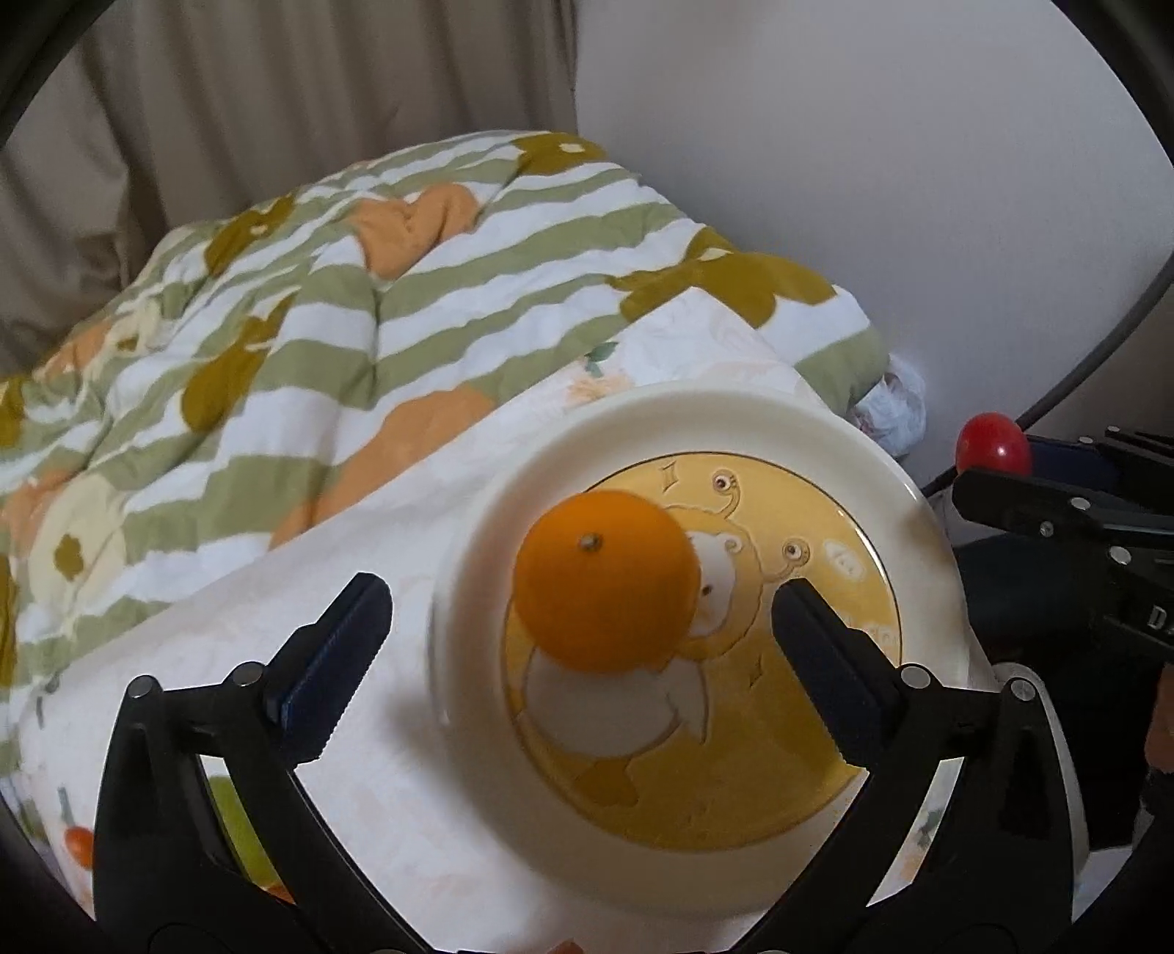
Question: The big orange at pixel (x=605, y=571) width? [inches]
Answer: Roughly 2 inches.

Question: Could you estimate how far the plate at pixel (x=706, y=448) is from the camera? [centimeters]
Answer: Roughly 19 centimeters.

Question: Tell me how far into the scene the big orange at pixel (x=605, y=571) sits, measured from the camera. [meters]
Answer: Roughly 0.12 meters.

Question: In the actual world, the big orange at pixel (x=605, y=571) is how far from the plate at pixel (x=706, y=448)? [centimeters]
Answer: Roughly 9 centimeters.

